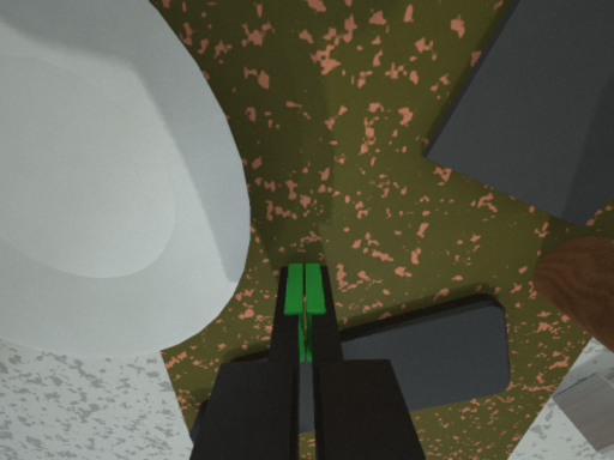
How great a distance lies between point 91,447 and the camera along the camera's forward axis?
0.192 m

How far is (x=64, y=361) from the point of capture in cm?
14.9

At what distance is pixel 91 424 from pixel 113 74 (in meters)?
0.235

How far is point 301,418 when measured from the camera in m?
0.152

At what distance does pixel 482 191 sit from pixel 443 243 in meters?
0.026

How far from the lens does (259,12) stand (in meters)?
0.075

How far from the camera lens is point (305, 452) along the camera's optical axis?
0.184 m

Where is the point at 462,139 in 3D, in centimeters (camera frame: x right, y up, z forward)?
(5.3, 3.1, 8.5)

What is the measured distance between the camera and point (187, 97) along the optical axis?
0.229 feet

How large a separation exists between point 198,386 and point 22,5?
18.0 cm

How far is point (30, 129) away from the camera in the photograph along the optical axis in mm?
87

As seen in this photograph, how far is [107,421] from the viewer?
0.176 meters

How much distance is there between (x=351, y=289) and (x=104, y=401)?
18.6 cm

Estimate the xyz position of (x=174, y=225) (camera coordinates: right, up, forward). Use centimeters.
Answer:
(-5.4, 0.2, 10.2)
